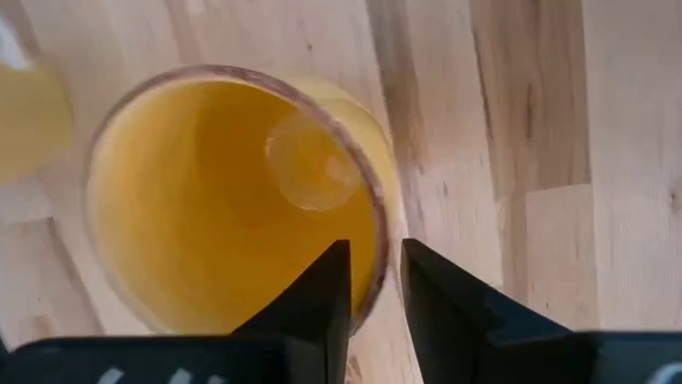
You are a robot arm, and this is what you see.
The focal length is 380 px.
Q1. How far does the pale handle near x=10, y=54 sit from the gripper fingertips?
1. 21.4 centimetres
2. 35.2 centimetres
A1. 1

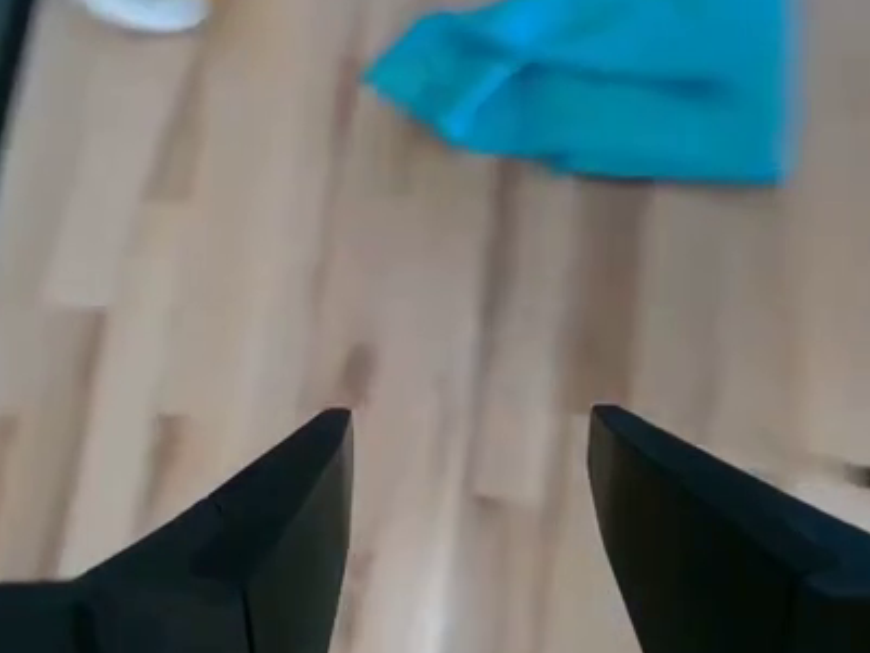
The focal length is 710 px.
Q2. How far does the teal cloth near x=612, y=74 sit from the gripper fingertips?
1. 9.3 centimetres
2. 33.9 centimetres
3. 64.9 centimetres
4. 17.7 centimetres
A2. 2

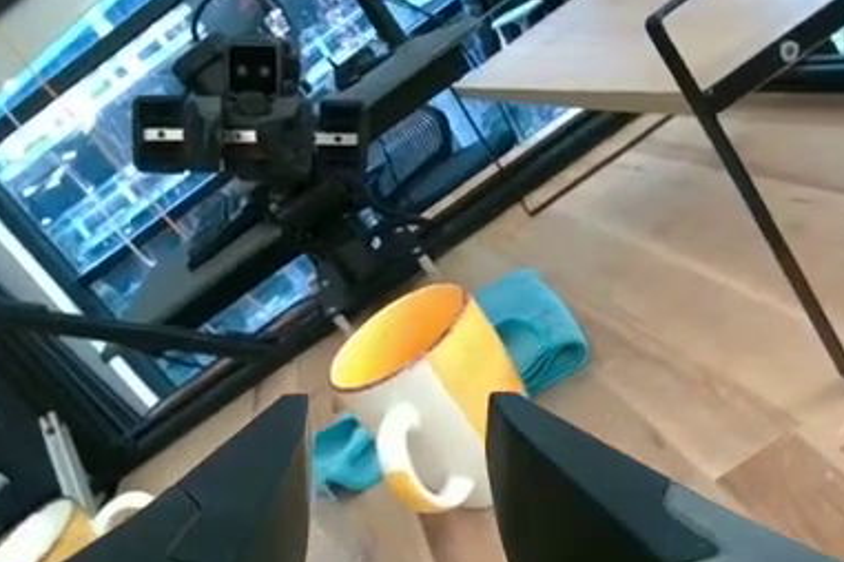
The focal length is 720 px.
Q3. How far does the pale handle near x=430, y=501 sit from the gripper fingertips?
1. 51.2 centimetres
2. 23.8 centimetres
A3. 2

